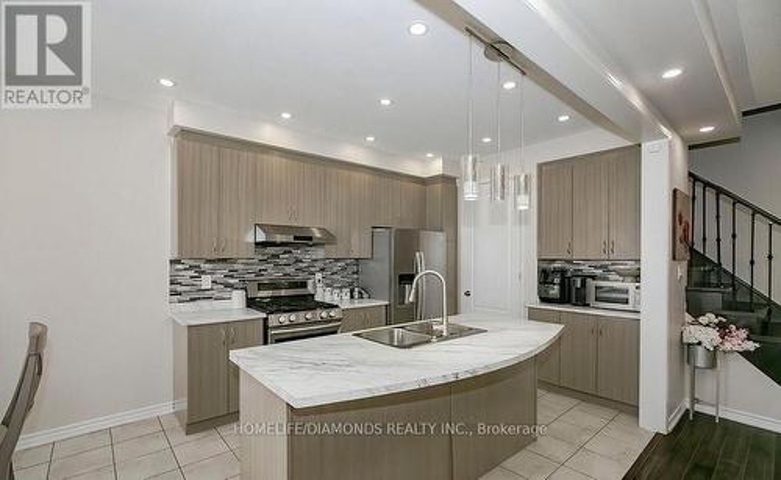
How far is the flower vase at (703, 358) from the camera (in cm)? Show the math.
Opposite edges: (687, 357), (716, 357)
True size ≈ 26.0 cm
Size in pixels = 716 − 687 = 29 px
Focal length ≈ 380 px
Depth = focal length × true size / size in pixels = 380 × 26.0 / 29 = 340.7 cm
